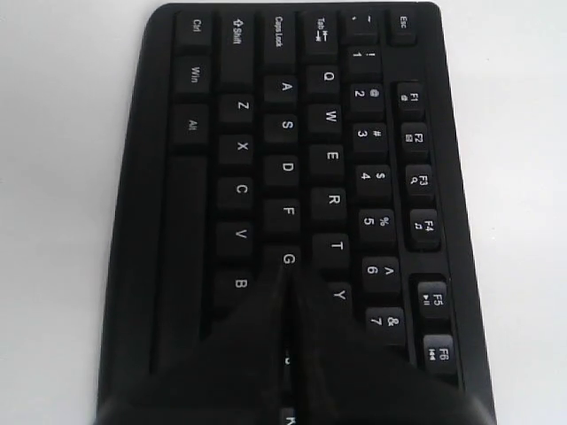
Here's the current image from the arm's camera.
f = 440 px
Only counting the approach direction, the keyboard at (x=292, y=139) is forward of the fingertip plane by 8.0 cm.
For the fingertips to be even with the key at (x=236, y=24), the arm must advance 11.4 cm.
The horizontal offset in the image from the tool tip to the keyboard is 0.4 cm to the right.
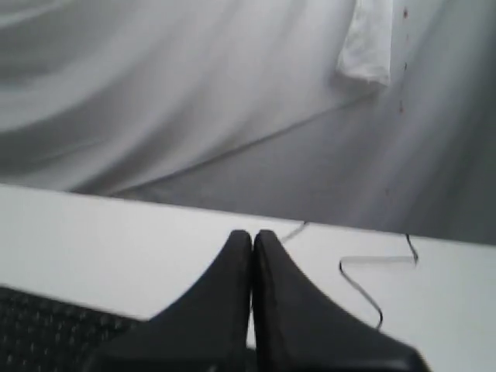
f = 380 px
Only counting the approach direction, the keyboard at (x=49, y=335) is forward of the fingertip plane by 22.3 cm.
The horizontal offset in the image from the tool tip to the keyboard is 20.9 cm to the left.
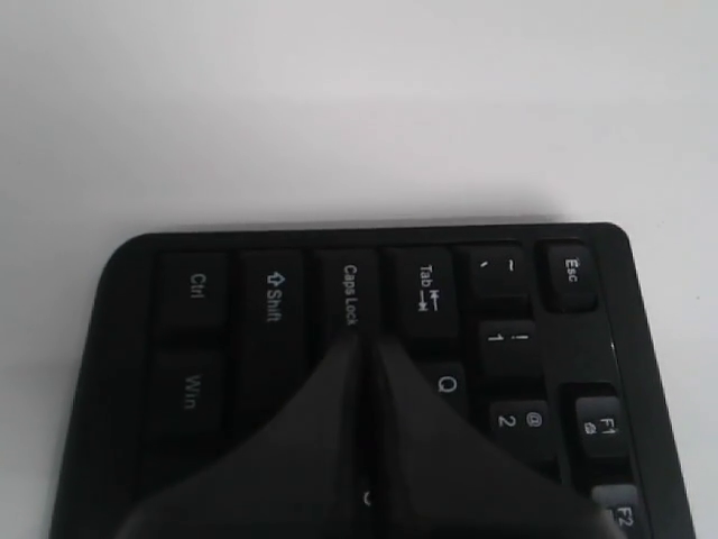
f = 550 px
Only counting the approach direction, the key at (x=422, y=272) is forward of the fingertip plane by 2.8 cm.
The horizontal offset in the image from the tool tip to the key at (x=422, y=272) is 1.5 cm to the right.
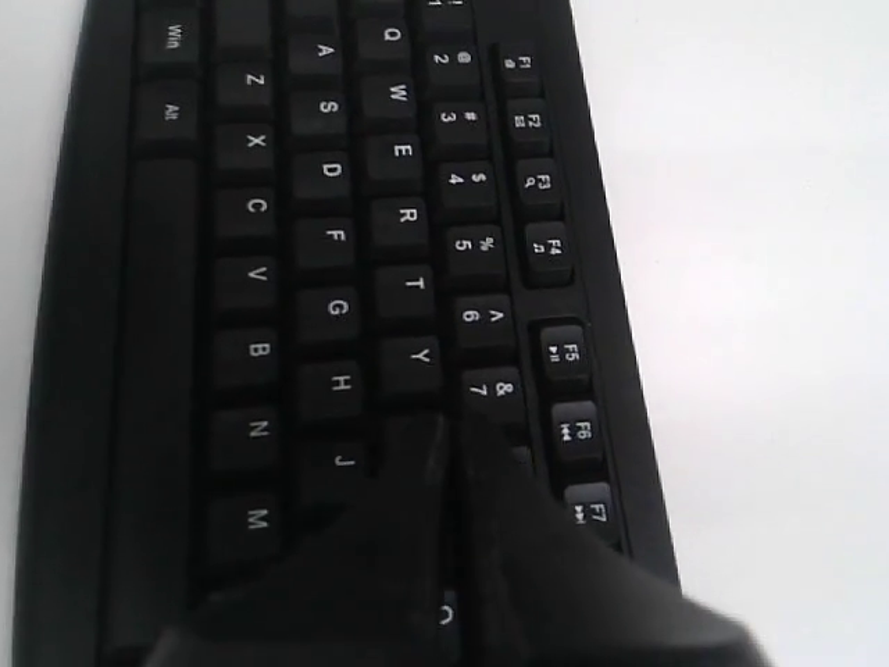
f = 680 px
Only counting the approach direction, the key at (x=245, y=437) is forward of the fingertip plane by 3.4 cm.
The horizontal offset in the image from the tool tip to the keyboard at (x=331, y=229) is 2.9 cm to the left.
